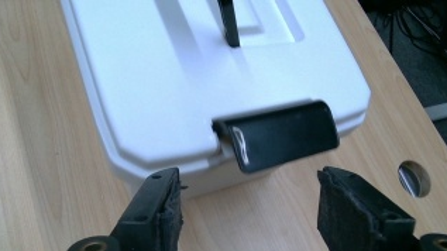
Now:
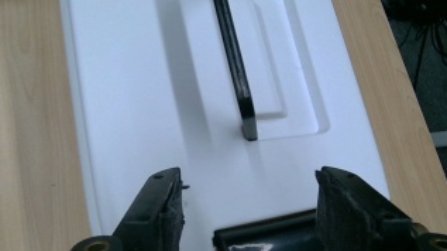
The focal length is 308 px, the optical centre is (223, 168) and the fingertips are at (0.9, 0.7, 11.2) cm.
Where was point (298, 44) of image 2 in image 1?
out of view
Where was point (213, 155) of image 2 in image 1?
[202, 61]
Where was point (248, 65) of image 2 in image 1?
out of view
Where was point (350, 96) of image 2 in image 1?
[321, 11]
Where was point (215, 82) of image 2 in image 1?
[195, 4]
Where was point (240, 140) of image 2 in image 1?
[225, 47]
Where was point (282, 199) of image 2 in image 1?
[272, 93]
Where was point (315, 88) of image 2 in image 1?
[288, 6]
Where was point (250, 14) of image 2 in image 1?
out of view
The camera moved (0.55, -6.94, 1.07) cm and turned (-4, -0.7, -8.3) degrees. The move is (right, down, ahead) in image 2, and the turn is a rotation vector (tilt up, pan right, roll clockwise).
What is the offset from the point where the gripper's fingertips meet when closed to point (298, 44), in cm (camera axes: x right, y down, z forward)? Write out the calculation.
In image 1: out of view, so can't triangulate
Depth ≈ 20.2 cm
Right of the camera = (x - centre x) × depth / focal length = (298 - 223) × 20.2 / 308 = 4.9 cm
Down from the camera = (y - centre y) × depth / focal length = (44 - 168) × 20.2 / 308 = -8.1 cm
From the fingertips = (right, down, depth) - fingertips = (4.9, -8.1, 20.2) - (0.9, 0.7, 11.2) = (4.0, -8.8, 9.0) cm
Is that point where the fingertips would close? no
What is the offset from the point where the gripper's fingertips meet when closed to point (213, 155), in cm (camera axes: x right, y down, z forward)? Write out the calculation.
In image 1: (202, 61)
Lens distortion: small
Without the rotation = (202, 61) rotated by (4, 0.7, 8.3) degrees = (223, 35)
Disparity in y = 35 - 155 = -120 px
Pixels from centre = 35 - 168 = -133 px
Depth = (focal length × move down - pixels from centre × move ahead) / disparity = (308 × (-6.94) - (-133) × 1.07) / (-120) = (-2137.52 - (-142.31)) / (-120) = -1995.21 / (-120) = 16.6 cm
Right of the camera = (x - centre x) × depth / focal length = (213 - 223) × 16.6 / 308 = -0.5 cm
Down from the camera = (y - centre y) × depth / focal length = (155 - 168) × 16.6 / 308 = -0.7 cm
From the fingertips = (right, down, depth) - fingertips = (-0.5, -0.7, 16.6) - (0.9, 0.7, 11.2) = (-1.4, -1.4, 5.4) cm
Is that point where the fingertips would close? no
